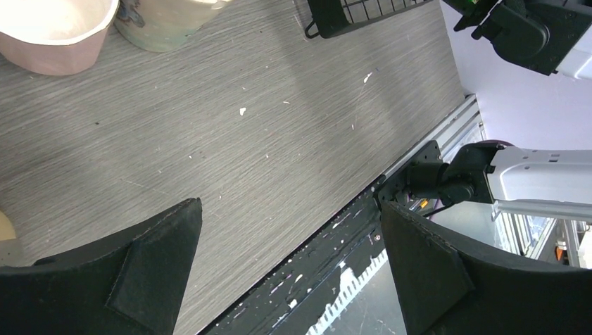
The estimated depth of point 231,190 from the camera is 35 centimetres.
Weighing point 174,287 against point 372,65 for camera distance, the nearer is point 174,287.
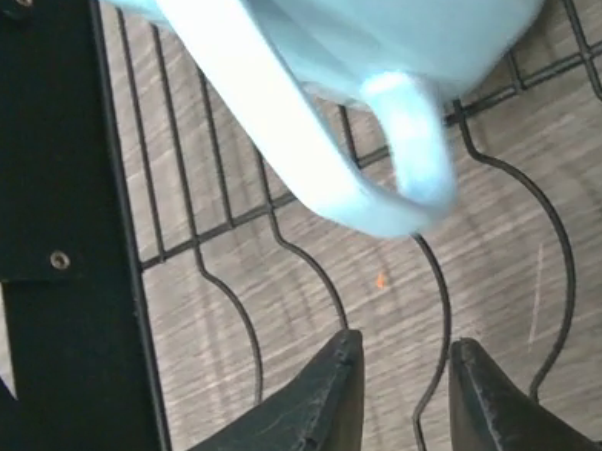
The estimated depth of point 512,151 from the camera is 18 centimetres.
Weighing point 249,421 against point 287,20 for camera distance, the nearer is point 249,421.
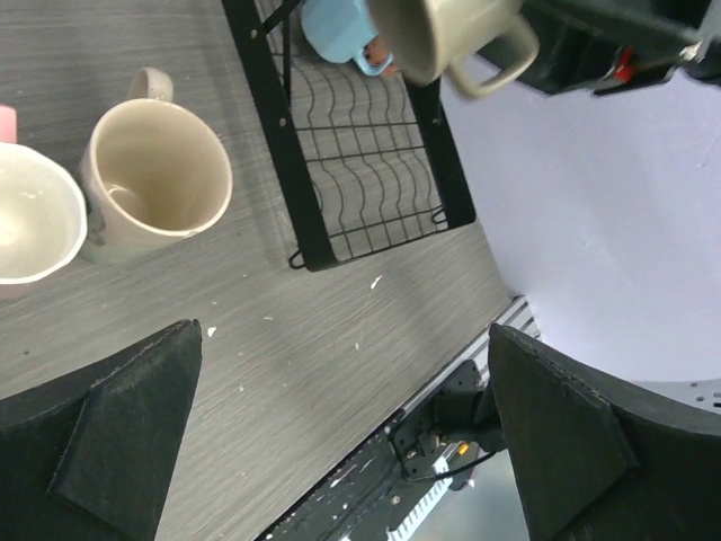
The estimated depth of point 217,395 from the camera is 45 centimetres.
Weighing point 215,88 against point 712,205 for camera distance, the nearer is point 215,88.
